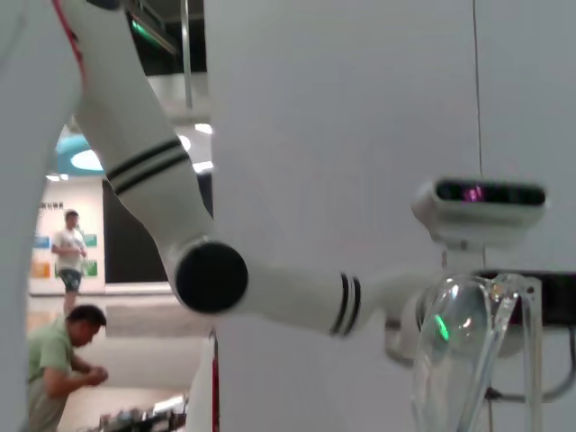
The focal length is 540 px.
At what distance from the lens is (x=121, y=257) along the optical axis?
514.5 centimetres

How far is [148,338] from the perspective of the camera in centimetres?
407.7

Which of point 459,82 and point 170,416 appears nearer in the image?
point 459,82

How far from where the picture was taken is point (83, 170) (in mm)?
5234

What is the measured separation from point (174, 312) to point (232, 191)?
13.222 feet

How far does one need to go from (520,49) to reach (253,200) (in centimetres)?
40.3

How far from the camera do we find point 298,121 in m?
0.765

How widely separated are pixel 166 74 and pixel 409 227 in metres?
3.469

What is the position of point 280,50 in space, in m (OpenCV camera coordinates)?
(-0.019, -0.235, 0.770)

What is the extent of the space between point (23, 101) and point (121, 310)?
468.6 cm

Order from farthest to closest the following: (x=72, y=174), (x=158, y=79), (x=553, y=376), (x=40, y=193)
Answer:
1. (x=72, y=174)
2. (x=158, y=79)
3. (x=553, y=376)
4. (x=40, y=193)

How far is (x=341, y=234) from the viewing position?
75.2 centimetres

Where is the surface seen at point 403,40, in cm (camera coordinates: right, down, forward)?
(14.6, -23.7, 73.4)

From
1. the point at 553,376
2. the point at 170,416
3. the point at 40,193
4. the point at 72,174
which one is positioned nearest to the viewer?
the point at 40,193

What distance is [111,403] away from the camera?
303.4 centimetres

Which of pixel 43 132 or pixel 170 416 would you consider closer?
pixel 43 132

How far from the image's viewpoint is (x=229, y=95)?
0.786 metres

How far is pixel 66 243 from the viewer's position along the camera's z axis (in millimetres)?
4968

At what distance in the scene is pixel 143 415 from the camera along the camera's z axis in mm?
2548

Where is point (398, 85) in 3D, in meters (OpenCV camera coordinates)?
(0.140, -0.178, 0.736)

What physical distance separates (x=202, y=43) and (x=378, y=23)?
3.084 metres

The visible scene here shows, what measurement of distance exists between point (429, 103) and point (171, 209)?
1.354ft

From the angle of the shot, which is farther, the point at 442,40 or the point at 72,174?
the point at 72,174
